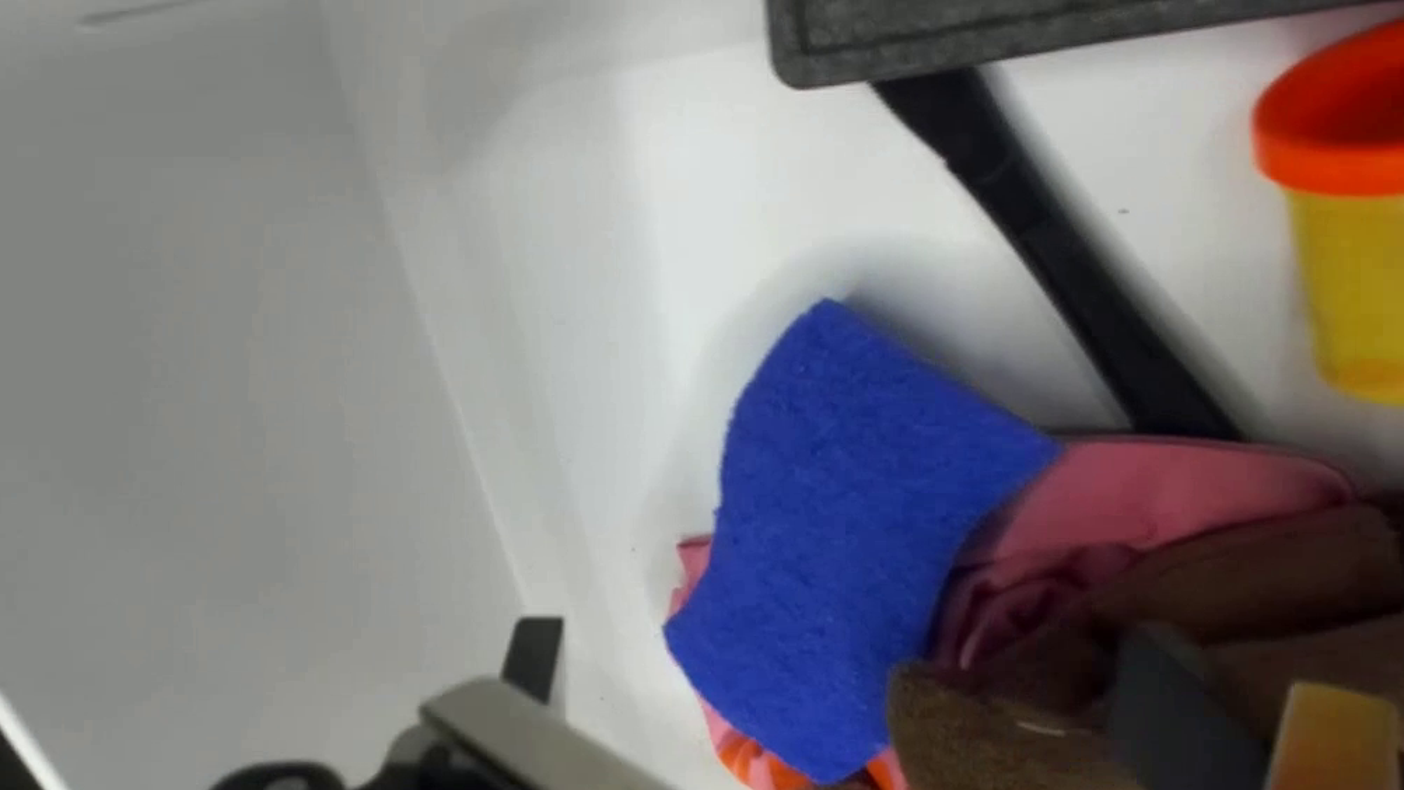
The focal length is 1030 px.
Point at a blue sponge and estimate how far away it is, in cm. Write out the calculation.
Pixel: (876, 457)
Endpoints: (721, 480), (935, 605)
Size in pixels = √((935 - 721)² + (605 - 480)²) = 248 px
Actual size ≈ 6.2 cm
Depth = focal length × actual size / size in pixels = 1030 × 6.2 / 248 = 25.8 cm
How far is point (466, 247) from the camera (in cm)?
29.5
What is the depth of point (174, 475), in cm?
24.5
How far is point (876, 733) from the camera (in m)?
0.27
